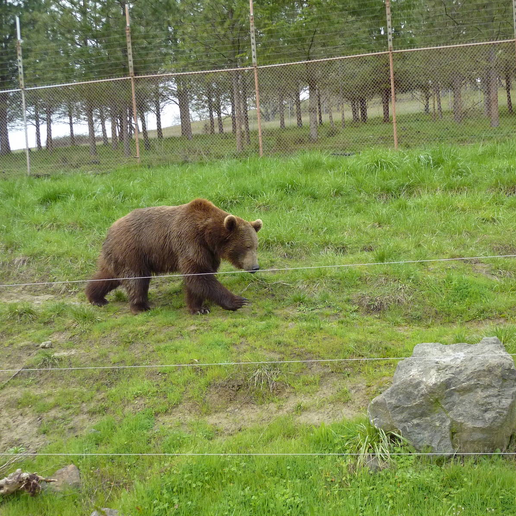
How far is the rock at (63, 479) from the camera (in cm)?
418.0
